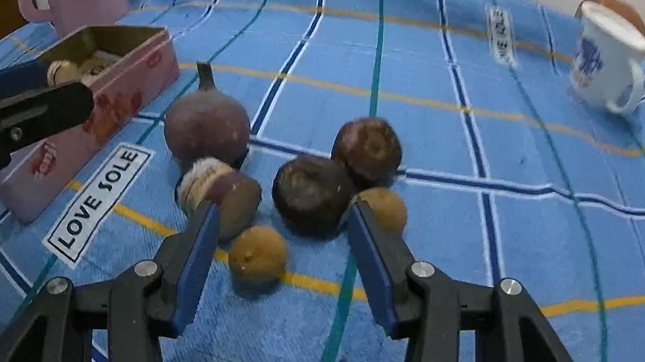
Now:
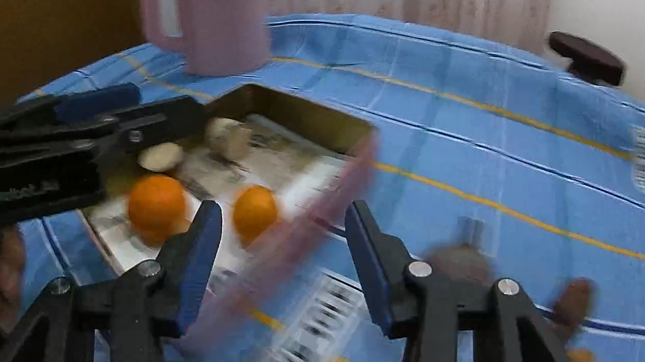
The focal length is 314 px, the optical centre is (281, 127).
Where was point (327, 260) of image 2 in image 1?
[126, 137]
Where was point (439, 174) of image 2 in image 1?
[239, 63]
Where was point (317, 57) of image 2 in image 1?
[164, 1]
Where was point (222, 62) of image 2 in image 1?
[83, 22]
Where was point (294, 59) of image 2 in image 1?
[145, 7]
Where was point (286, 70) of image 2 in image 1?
[136, 16]
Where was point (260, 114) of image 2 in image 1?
[100, 49]
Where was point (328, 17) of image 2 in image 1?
out of view
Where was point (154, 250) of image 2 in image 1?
hidden
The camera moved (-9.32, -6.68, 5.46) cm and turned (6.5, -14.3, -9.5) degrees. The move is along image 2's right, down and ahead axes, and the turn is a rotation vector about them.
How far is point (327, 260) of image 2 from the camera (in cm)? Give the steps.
Same point in image 1: (126, 137)
Lens distortion: too large to triangulate
Estimated depth ≈ 18.5 cm
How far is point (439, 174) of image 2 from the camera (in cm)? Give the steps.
Same point in image 1: (239, 63)
Lens distortion: too large to triangulate
Estimated depth ≈ 24.0 cm
